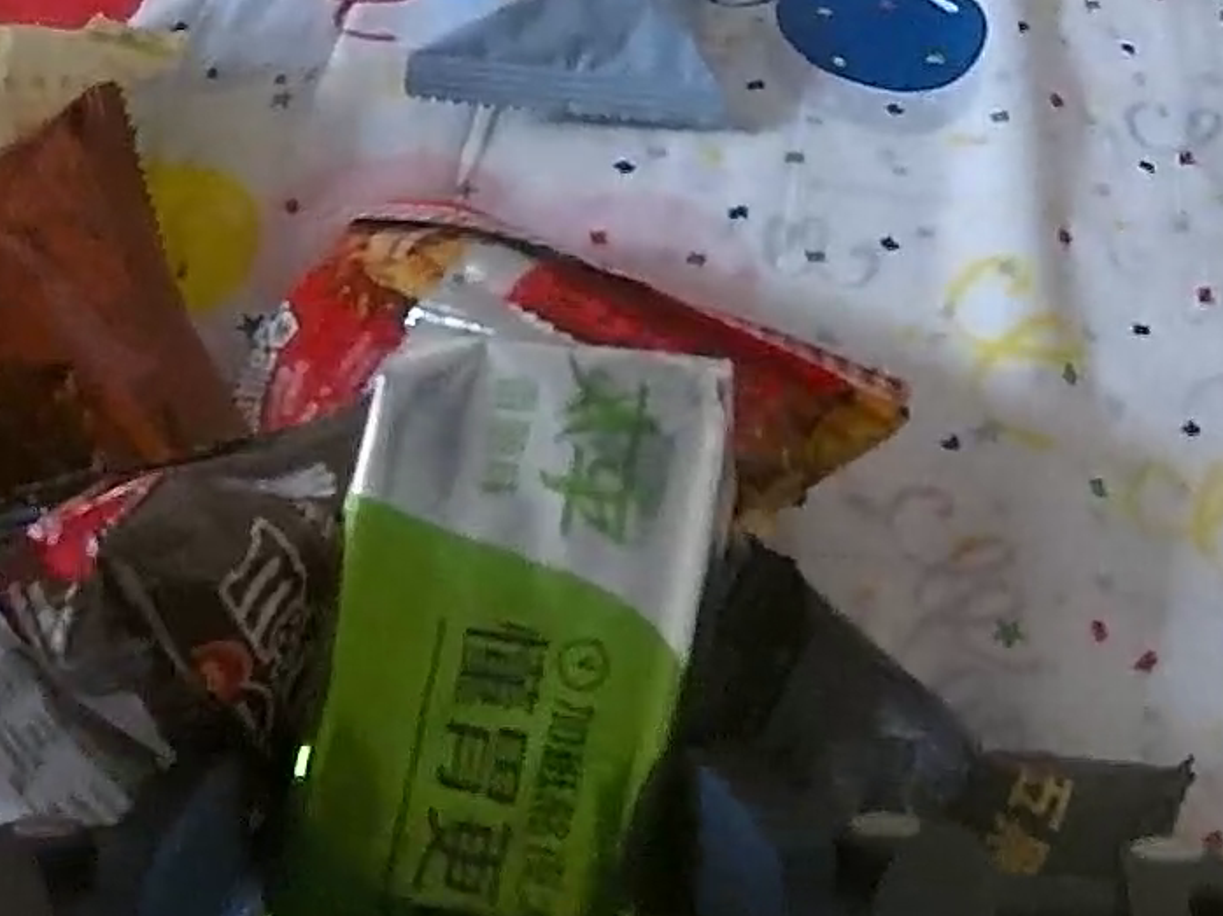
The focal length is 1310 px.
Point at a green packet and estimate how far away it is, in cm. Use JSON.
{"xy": [533, 512], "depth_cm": 13.5}
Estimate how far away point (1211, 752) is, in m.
0.173
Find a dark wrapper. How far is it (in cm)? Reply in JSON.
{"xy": [7, 338], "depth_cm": 18.2}
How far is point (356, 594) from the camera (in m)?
0.135
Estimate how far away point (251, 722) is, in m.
0.155
